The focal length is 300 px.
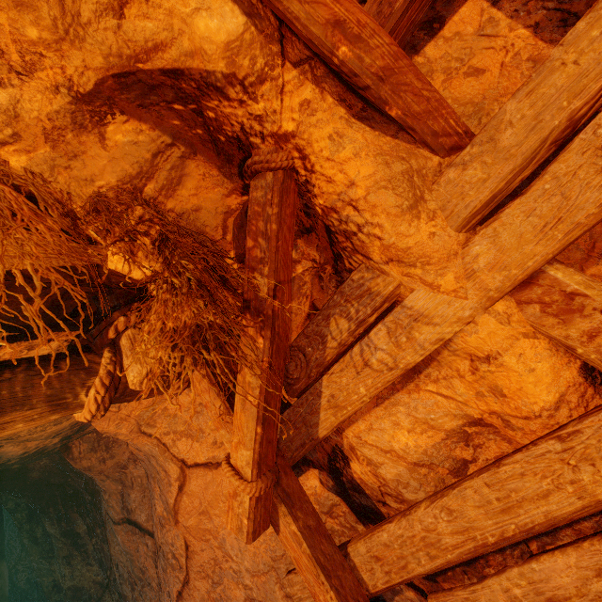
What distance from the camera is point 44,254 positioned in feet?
4.51

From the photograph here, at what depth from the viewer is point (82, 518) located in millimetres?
4469

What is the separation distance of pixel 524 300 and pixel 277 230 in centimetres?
104

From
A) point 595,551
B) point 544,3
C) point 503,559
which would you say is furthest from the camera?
point 503,559

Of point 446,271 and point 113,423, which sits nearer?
point 446,271

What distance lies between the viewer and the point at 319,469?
79.8 inches

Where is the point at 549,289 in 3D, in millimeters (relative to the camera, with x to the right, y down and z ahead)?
(926, -44, 1120)

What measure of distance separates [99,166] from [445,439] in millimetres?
2096

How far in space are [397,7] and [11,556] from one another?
35.2 ft

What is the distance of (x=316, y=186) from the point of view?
137 centimetres

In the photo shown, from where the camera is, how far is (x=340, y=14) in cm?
105

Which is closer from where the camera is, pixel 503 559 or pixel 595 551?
pixel 595 551

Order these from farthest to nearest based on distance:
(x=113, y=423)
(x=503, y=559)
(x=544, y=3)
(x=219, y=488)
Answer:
1. (x=113, y=423)
2. (x=219, y=488)
3. (x=503, y=559)
4. (x=544, y=3)

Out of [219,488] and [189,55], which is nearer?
[189,55]

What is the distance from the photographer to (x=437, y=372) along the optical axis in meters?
1.44

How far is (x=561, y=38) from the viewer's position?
3.90ft

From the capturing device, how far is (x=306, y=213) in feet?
5.13

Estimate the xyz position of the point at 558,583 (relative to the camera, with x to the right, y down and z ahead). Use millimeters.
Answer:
(904, 993, 1058)

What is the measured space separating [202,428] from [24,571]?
7.56m

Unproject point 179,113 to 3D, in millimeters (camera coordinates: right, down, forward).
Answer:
(-577, -889, 1426)

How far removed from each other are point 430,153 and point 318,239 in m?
0.66

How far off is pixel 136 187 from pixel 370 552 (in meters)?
2.12

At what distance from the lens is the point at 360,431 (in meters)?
1.65
